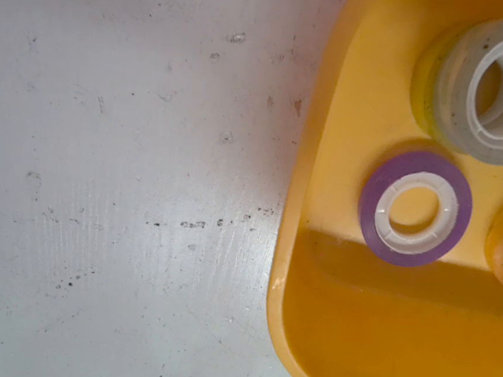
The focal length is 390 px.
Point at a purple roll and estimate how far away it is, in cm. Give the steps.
Position in the image: (415, 169)
Endpoints: (372, 251), (456, 167)
Size in the image = sqrt((456 - 372)^2 + (251 - 167)^2) = 119 px
Physical size ≈ 5.3 cm
Depth = focal length * physical size / size in the image = 390 * 5.3 / 119 = 17.4 cm
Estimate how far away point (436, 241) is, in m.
0.193
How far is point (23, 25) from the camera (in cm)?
15.3
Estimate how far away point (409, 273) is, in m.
0.209
